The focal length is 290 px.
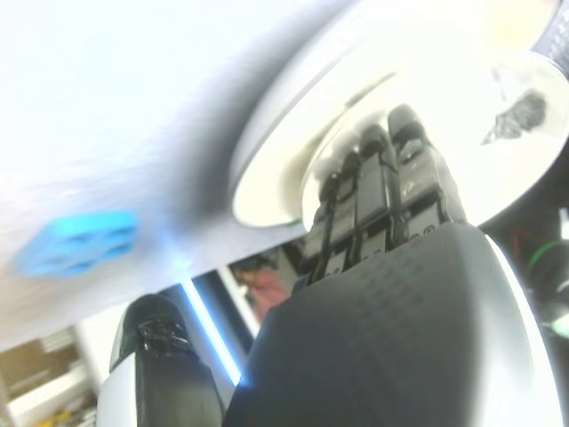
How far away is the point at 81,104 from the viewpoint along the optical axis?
81 mm

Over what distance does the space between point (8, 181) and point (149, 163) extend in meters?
0.043

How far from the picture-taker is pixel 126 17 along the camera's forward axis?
2.71 inches

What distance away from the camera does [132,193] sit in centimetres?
12.9

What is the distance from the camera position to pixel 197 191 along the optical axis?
0.158 m

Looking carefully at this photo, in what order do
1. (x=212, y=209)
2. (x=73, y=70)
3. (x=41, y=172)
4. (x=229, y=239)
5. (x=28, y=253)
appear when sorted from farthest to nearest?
(x=229, y=239)
(x=212, y=209)
(x=28, y=253)
(x=41, y=172)
(x=73, y=70)

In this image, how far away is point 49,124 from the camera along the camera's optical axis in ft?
0.266

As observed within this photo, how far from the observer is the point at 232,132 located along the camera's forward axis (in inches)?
5.07

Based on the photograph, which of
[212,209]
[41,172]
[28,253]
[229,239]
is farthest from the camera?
[229,239]

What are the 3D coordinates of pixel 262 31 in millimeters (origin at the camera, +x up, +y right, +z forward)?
(62, -13, 92)

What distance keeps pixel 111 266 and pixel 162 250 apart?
0.031 meters

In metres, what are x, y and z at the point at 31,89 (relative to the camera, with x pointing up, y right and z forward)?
(0.034, -0.068, 0.071)

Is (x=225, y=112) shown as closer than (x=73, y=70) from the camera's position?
No

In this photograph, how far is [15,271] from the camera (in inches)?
5.21

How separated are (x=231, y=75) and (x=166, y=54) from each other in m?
0.023

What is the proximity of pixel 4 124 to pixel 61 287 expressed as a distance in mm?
134

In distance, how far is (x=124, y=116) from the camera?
0.093 metres

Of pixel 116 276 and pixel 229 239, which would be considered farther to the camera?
pixel 229 239

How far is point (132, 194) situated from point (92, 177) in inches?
0.86

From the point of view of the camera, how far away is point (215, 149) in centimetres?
13.3

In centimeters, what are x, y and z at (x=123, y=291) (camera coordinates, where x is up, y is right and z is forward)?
(-5.2, -14.8, 23.8)

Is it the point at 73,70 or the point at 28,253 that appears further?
the point at 28,253

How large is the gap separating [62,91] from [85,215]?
0.065m
